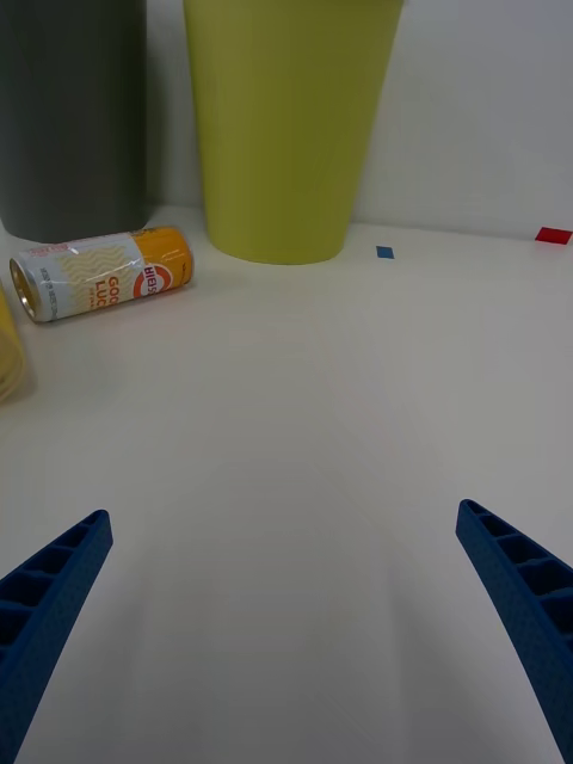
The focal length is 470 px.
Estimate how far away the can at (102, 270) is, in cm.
35.6
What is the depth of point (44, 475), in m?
0.234
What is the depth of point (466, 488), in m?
0.251
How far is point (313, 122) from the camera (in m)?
0.401
